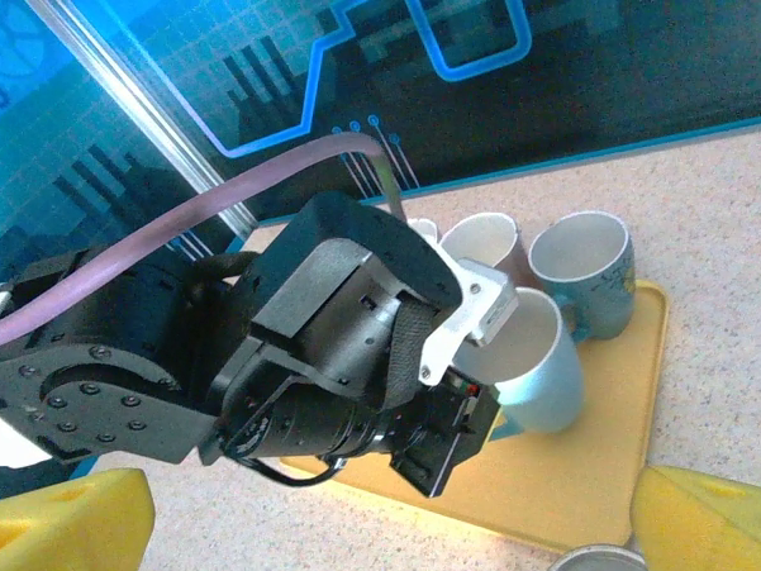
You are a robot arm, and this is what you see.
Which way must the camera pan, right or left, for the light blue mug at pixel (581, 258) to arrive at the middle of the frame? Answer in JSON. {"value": "right"}
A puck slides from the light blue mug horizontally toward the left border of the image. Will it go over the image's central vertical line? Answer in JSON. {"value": "yes"}
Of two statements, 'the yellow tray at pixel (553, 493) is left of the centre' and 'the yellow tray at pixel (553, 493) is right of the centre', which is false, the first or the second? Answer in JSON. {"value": "the first"}
